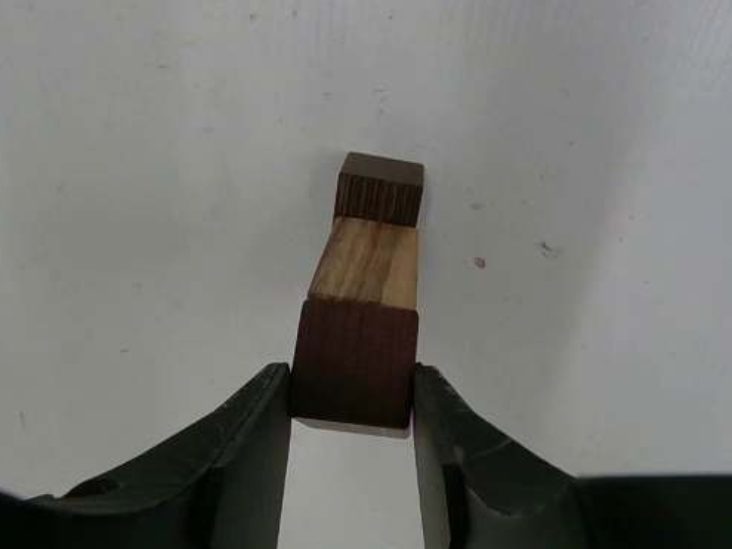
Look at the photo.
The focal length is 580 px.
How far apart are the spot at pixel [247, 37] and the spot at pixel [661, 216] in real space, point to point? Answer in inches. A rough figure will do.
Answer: Approx. 7 inches.
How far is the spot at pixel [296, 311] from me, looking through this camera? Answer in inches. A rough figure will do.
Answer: Approx. 10 inches.
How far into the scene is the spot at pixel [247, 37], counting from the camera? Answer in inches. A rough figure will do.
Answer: Approx. 8 inches.
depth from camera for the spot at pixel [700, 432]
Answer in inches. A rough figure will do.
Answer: Approx. 11 inches.
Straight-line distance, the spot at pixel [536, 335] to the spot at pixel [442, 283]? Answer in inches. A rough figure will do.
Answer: Approx. 2 inches.
